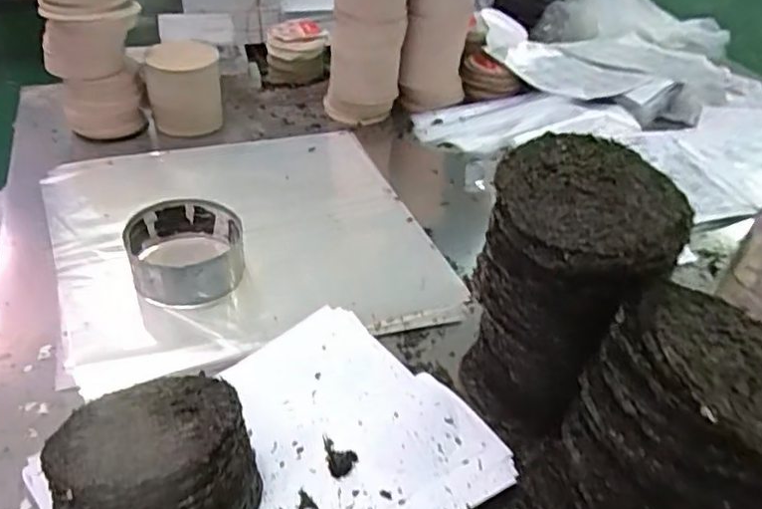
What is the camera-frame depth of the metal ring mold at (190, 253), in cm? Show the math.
Opposite edges: (124, 248), (243, 248)
Physical size across the view ≈ 19.1 cm
Apparent size = 243 − 124 = 119 px
Focal length ≈ 620 px
Distance = focal length × physical size / apparent size = 620 × 19.1 / 119 = 99.5 cm
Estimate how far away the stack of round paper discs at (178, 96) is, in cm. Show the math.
Opposite edges: (183, 40), (183, 139)
Physical size across the view ≈ 21.2 cm
Apparent size = 139 − 40 = 99 px
Distance = focal length × physical size / apparent size = 620 × 21.2 / 99 = 132.8 cm
